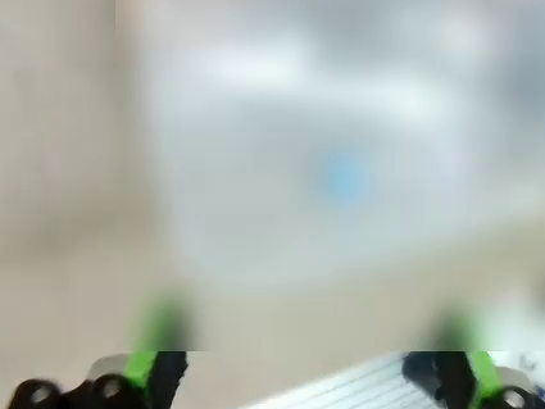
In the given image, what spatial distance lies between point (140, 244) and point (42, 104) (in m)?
0.166

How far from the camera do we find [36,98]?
388 millimetres

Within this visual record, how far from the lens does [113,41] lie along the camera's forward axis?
0.401 metres

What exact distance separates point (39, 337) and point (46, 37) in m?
0.299

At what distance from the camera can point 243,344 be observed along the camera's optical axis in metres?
0.511

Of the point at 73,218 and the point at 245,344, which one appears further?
the point at 245,344

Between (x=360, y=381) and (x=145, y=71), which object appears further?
(x=360, y=381)

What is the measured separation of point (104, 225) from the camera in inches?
17.06

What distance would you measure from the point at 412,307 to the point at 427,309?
29 millimetres

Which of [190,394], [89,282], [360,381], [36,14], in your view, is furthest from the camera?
[360,381]

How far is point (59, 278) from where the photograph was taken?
1.402ft

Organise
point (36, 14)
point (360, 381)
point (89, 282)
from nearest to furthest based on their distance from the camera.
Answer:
point (36, 14)
point (89, 282)
point (360, 381)

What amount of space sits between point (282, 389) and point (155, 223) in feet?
0.859

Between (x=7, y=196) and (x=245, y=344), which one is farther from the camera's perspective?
(x=245, y=344)

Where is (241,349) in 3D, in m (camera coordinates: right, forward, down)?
(-0.036, 0.512, 0.165)

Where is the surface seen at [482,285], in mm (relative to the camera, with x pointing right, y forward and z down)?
(306, 626, 119)

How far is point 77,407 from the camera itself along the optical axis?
3.56 inches

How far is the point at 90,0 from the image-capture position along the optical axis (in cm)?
38.5

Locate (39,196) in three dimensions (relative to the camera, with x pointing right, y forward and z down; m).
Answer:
(-0.223, 0.406, -0.007)

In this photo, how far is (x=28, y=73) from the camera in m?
0.380

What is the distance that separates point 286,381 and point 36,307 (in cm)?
30.5

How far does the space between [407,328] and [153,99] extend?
43.1 cm

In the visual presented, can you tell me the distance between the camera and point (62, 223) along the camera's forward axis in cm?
41.9
